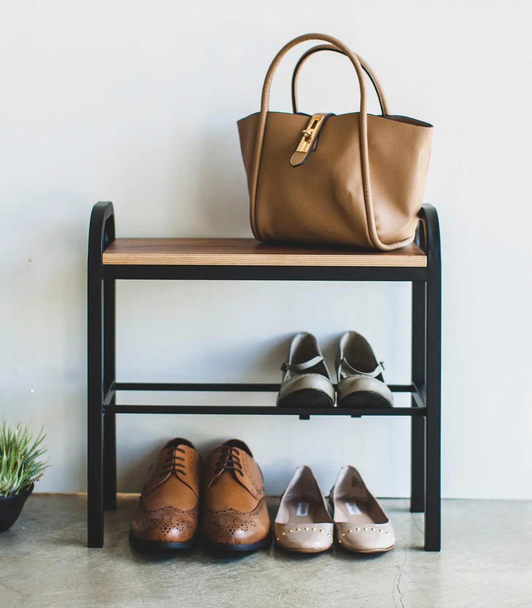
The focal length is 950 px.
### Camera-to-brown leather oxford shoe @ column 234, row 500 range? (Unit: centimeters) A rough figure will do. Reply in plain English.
157 cm or so.

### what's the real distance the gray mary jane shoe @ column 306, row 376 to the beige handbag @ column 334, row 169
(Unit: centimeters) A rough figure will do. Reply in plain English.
Approximately 34 cm.

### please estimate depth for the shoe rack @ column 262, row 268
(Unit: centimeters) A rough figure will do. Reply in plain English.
149 cm.

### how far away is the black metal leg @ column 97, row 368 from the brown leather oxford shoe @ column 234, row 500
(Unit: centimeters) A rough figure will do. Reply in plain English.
About 31 cm apart.

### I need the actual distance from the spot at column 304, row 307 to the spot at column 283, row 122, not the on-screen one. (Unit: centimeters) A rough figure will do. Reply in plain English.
My estimate is 38 cm.

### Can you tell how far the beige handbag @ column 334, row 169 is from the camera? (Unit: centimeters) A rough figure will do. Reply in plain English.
148 cm from the camera.

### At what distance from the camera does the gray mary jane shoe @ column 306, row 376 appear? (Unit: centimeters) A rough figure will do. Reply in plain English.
Maybe 156 cm.

